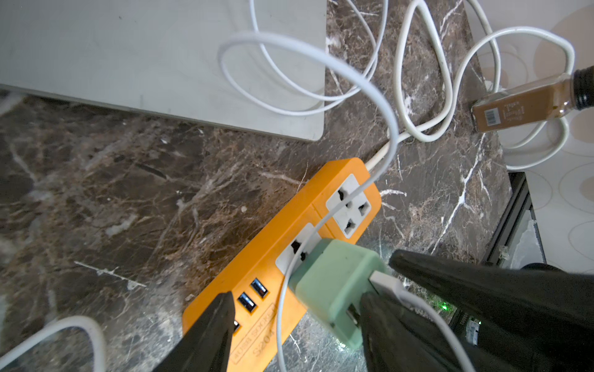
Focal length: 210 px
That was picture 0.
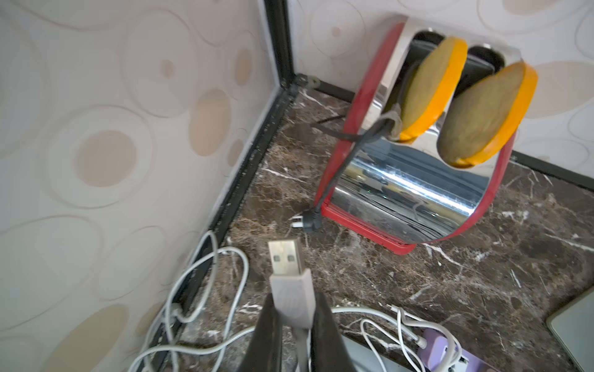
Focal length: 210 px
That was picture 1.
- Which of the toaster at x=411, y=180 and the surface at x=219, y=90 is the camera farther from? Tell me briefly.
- The surface at x=219, y=90 is deeper.
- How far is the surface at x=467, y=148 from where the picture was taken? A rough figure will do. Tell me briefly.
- It's about 20 centimetres away.
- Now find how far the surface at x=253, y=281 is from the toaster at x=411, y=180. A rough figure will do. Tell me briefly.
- That's roughly 30 centimetres.
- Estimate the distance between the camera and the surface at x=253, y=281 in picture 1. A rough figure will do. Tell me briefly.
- I'd say 37 centimetres.
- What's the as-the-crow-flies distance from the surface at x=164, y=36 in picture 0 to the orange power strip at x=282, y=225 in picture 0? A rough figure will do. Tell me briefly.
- Around 12 centimetres.
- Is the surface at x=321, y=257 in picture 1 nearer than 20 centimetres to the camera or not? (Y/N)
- N.
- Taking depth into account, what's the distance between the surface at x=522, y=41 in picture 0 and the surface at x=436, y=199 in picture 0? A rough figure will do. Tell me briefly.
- My estimate is 30 centimetres.
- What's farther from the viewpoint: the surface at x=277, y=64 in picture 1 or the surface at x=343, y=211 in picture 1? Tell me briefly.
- the surface at x=277, y=64 in picture 1
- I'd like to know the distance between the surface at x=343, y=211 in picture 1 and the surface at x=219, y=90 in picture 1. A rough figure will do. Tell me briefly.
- I get 27 centimetres.
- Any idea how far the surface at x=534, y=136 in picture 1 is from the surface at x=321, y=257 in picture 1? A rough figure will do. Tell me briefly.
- About 44 centimetres.
